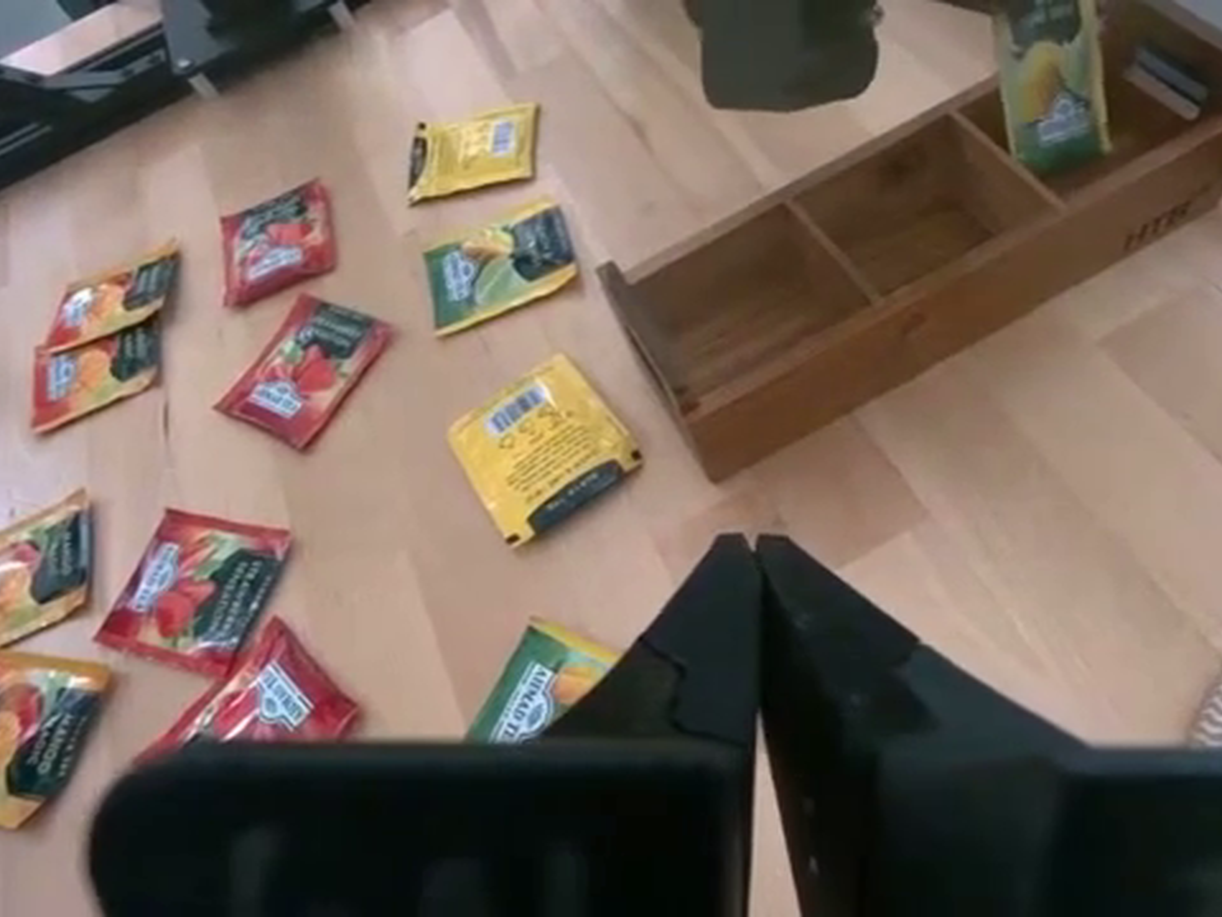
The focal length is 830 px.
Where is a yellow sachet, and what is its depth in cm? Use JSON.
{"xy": [546, 447], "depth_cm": 35.1}
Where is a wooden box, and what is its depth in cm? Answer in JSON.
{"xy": [795, 309], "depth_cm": 35.5}
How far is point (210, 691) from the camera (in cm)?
33.5
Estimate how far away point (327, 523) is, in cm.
36.7
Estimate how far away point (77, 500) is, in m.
0.405
